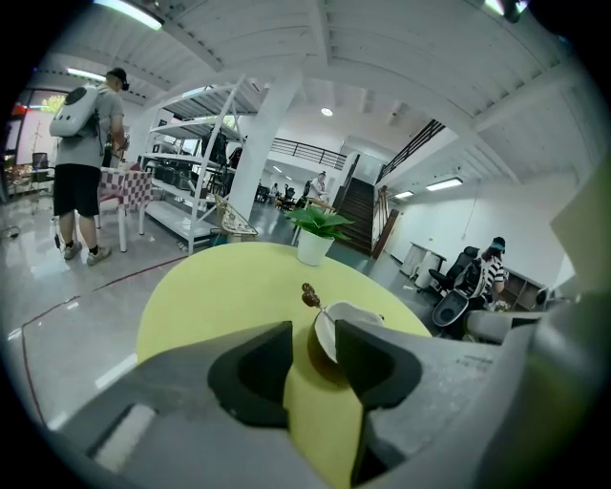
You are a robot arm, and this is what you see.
### How much more distant than the cup at (x=326, y=331) is the spot at (x=326, y=222), in meters?
0.24 meters

### How much more distant than the spot at (x=236, y=179) is the spot at (x=376, y=134), in meters?
3.29 meters

### How much more distant than the spot at (x=326, y=341) is the spot at (x=382, y=155), in meters?
4.99 meters

### For the log: distance between the cup at (x=326, y=331) and the spot at (x=236, y=179), in meters?
1.85 meters

### Need depth of the spot at (x=305, y=138) from the camera. (in meters)
5.52 meters

### What's the camera depth reading for the spot at (x=342, y=180), in meters?
3.12 meters

### What's the as-the-crow-flies distance from the spot at (x=342, y=180) to the spot at (x=382, y=155), in meters?
3.88 meters

